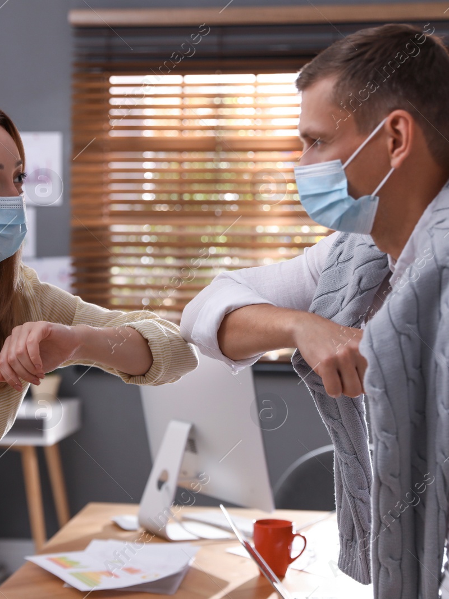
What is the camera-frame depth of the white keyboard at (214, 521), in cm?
183.7
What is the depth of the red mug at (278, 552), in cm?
141.9
